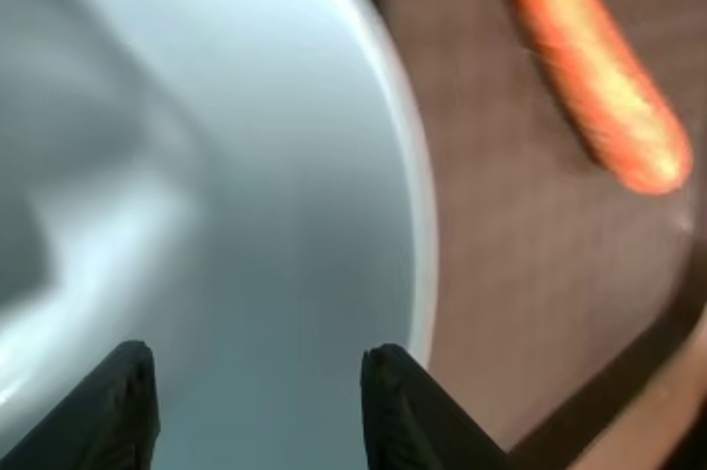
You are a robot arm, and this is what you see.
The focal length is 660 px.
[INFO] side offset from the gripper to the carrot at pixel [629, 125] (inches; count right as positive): 4.7
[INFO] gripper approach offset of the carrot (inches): 4.9
